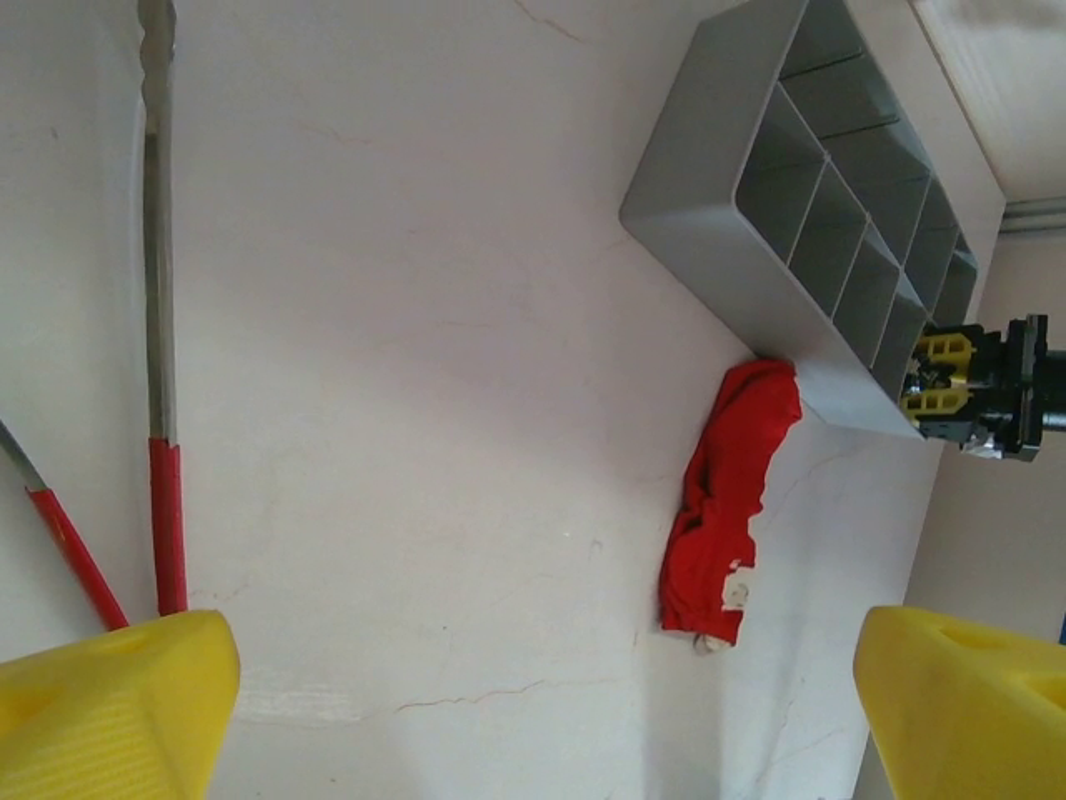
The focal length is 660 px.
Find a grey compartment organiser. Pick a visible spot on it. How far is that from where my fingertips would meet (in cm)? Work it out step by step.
Where the fingertips would meet: at (544, 643), depth ≈ 9.4 cm
Grey compartment organiser: at (787, 192), depth ≈ 38.3 cm
Forward = object depth - fingertip depth = 38.3 - 9.4 = 28.9 cm
Right of the fingertips ≈ 14.7 cm
Down from the fingertips ≈ -15.6 cm
Distance = √(forward² + right² + down²) = √(28.9² + 14.7² + (-15.6)²) = 36.0 cm
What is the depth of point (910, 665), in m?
0.081
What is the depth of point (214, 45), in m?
0.241
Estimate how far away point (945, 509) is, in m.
0.750
